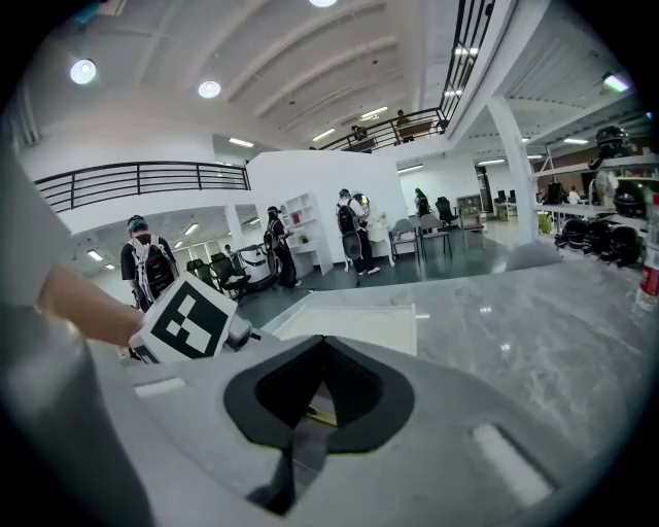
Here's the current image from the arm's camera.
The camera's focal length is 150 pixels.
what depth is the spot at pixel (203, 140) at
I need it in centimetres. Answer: 312.1
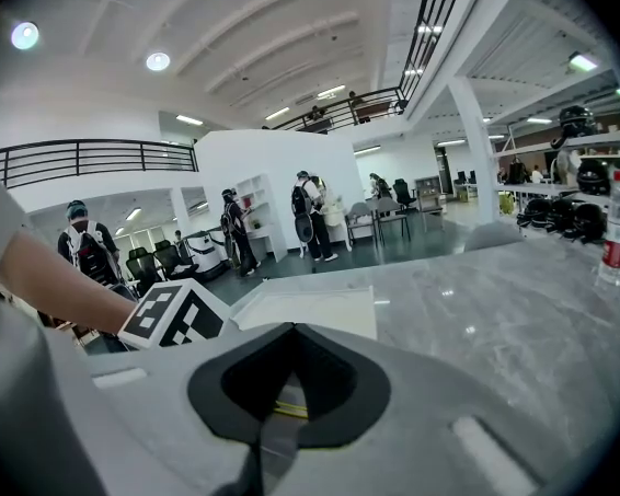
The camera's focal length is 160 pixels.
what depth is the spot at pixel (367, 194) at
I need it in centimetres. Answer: 471.2
